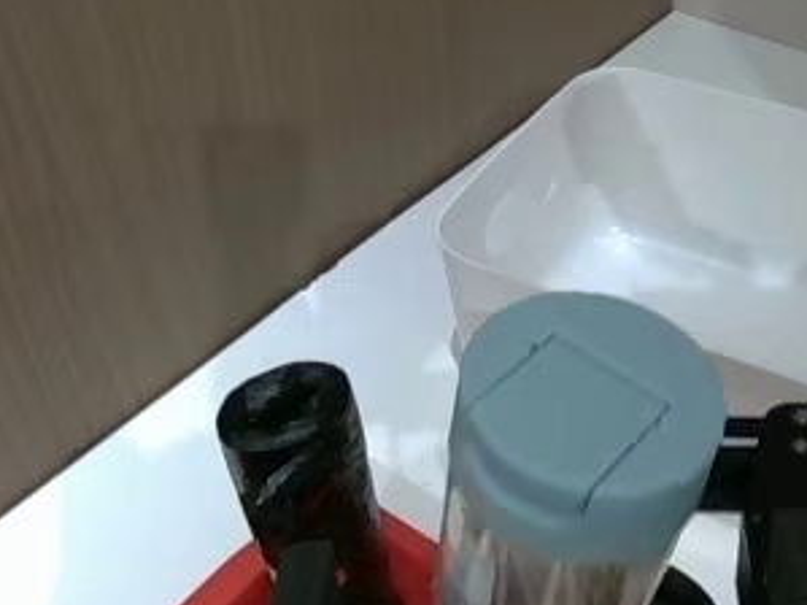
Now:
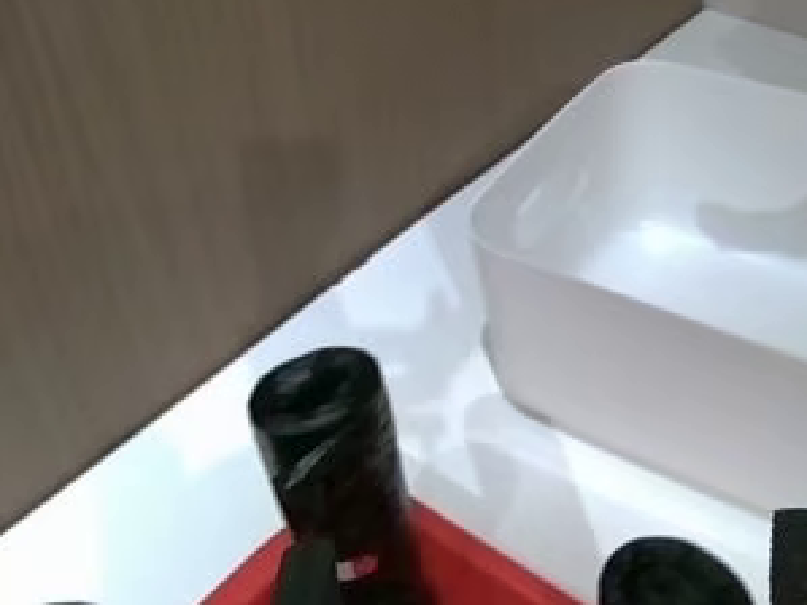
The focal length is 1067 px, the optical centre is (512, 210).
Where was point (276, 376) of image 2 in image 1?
[245, 391]
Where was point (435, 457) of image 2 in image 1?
[404, 464]
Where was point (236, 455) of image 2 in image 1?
[207, 461]
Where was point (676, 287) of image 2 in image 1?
[644, 293]
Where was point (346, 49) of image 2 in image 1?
[315, 53]
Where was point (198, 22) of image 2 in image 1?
[165, 27]
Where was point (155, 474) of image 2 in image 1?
[120, 481]
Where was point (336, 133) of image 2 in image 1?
[304, 137]
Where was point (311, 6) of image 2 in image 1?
[280, 10]
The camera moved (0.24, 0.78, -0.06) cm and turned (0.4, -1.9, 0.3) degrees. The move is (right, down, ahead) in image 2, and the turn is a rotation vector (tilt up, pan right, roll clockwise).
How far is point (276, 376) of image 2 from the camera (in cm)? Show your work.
In image 1: (245, 391)
Lens distortion: small
With the camera's turn undone = (245, 391) rotated by (-0.4, 1.9, -0.3) degrees = (283, 399)
Parallax in y = 399 − 376 = 23 px
Pixels from centre = 399 − 210 = 189 px
Depth = (focal length × move down − pixels from centre × move ahead) ÷ parallax = (1067 × 0.78 − 189 × (-0.06)) ÷ 23 = (832.26 − (-11.34)) ÷ 23 = 843.6 ÷ 23 = 36.7 cm
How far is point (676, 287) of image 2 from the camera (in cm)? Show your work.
In image 1: (644, 293)
Lens distortion: small
With the camera's turn undone = (644, 293) rotated by (-0.4, 1.9, -0.3) degrees = (681, 300)
Parallax in y = 300 − 287 = 13 px
Pixels from centre = 300 − 210 = 90 px
Depth = (focal length × move down − pixels from centre × move ahead) ÷ parallax = (1067 × 0.78 − 90 × (-0.06)) ÷ 13 = (832.26 − (-5.4)) ÷ 13 = 837.66 ÷ 13 = 64.4 cm
